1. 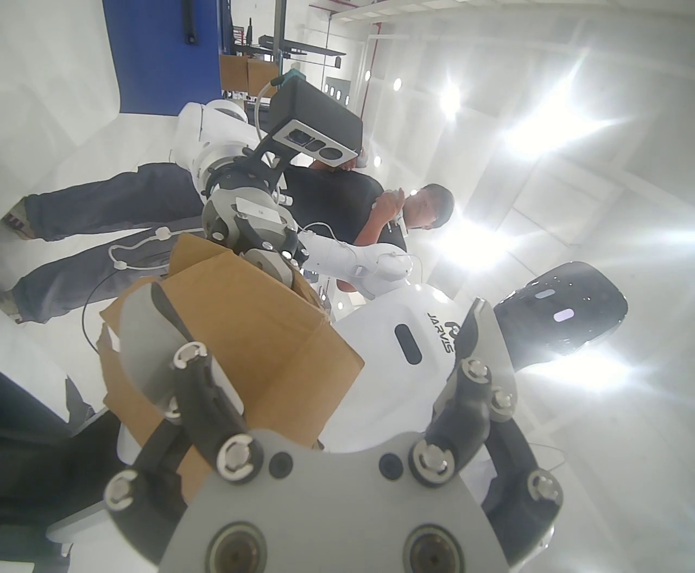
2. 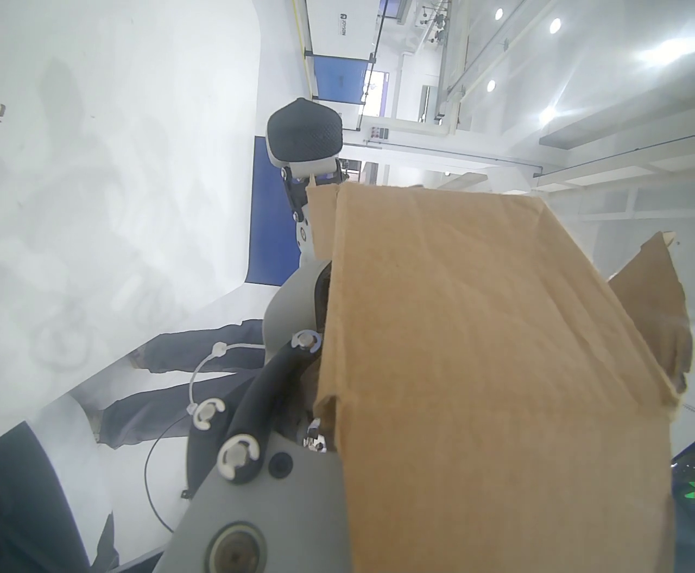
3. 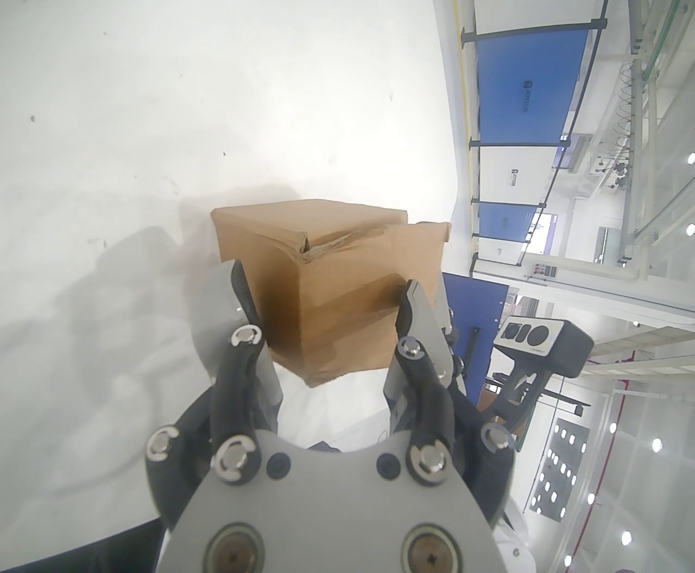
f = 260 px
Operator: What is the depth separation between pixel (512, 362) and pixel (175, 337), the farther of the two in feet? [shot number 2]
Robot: 3.5 feet
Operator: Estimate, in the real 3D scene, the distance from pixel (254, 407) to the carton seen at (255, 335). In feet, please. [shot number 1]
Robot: 0.1 feet
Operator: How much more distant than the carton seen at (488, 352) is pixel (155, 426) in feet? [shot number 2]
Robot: 2.7 feet
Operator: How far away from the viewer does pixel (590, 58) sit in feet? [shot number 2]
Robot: 10.3 feet
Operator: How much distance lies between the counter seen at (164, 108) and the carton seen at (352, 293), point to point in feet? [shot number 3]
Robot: 0.4 feet
